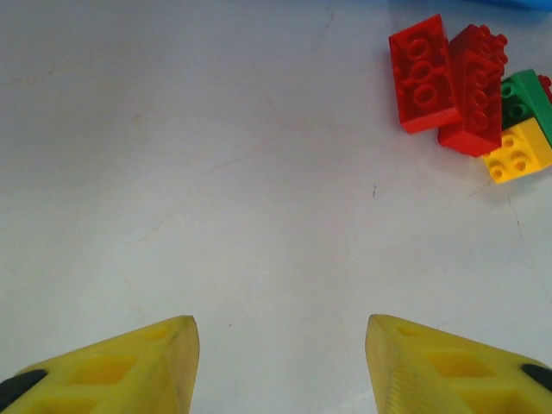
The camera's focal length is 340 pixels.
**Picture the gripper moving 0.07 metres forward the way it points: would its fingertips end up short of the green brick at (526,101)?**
Yes

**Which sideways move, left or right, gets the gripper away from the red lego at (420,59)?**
Left

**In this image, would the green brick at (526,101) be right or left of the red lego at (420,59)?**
Right

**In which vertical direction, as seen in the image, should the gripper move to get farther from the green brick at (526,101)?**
Down

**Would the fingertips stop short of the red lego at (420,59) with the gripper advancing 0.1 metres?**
Yes

